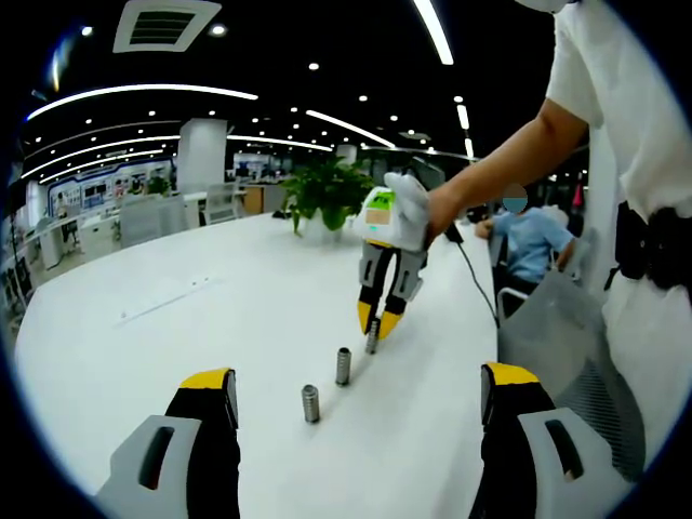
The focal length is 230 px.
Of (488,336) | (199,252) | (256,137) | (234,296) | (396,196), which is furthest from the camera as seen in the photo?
(256,137)

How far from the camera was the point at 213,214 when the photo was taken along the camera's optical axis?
8.206ft

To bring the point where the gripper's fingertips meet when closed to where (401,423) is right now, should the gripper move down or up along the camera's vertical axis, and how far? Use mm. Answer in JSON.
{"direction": "down", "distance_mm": 118}

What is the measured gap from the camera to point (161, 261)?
52.4 centimetres

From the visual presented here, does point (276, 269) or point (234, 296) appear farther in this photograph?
point (276, 269)

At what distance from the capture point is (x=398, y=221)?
0.22 meters

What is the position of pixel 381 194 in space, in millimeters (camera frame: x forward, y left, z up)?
(228, -27, 72)

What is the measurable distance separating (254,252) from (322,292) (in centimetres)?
31.6

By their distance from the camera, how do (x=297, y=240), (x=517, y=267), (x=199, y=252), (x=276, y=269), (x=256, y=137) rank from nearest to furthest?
(x=276, y=269) → (x=199, y=252) → (x=297, y=240) → (x=517, y=267) → (x=256, y=137)

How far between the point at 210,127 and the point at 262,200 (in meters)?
2.53

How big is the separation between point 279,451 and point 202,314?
291 mm

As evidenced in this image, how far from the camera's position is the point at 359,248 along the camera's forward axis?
774 mm

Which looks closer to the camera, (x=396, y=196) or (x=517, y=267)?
(x=396, y=196)

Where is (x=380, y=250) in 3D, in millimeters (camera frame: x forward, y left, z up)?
(288, -31, 17)

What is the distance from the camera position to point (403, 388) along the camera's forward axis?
0.26 m

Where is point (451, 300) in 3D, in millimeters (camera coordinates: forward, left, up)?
(482, -217, -82)

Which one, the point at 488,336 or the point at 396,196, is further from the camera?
the point at 488,336

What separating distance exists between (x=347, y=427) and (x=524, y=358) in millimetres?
287

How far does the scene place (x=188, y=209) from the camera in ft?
6.84

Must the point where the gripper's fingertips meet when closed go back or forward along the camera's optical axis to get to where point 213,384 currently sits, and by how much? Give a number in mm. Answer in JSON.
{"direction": "back", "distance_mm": 40}

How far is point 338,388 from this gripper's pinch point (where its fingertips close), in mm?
167

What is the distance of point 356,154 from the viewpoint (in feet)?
17.84

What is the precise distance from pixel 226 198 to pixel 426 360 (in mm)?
3120

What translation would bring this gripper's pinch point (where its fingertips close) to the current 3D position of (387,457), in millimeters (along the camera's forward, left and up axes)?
(49, -29, -133)

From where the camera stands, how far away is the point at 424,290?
0.52 metres

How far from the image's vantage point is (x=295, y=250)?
2.305ft

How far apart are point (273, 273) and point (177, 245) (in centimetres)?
47.5
